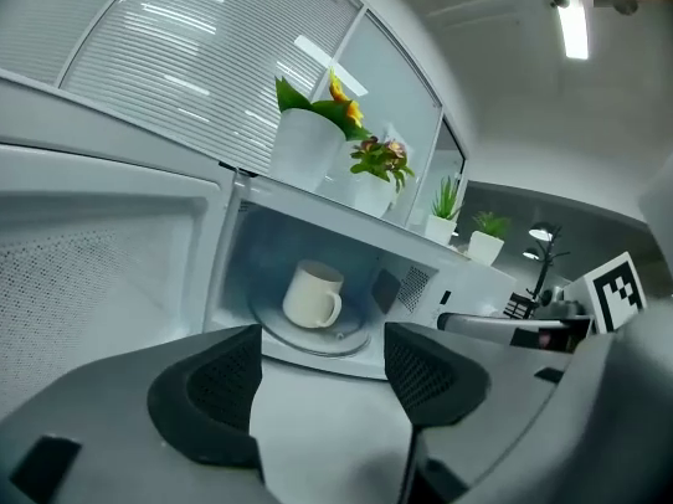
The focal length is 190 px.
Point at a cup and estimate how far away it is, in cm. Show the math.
Position in the image: (311, 296)
Edge pixels: (288, 287), (340, 304)
Size in the image = √((340 - 288)² + (304 - 287)²) = 55 px
Actual size ≈ 8.6 cm
Depth = focal length · actual size / size in the image = 190 · 8.6 / 55 = 29.7 cm
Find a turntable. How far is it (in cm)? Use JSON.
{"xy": [350, 343], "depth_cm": 28.8}
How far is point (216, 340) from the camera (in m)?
0.06
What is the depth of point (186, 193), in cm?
12.3
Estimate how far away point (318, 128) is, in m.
0.23
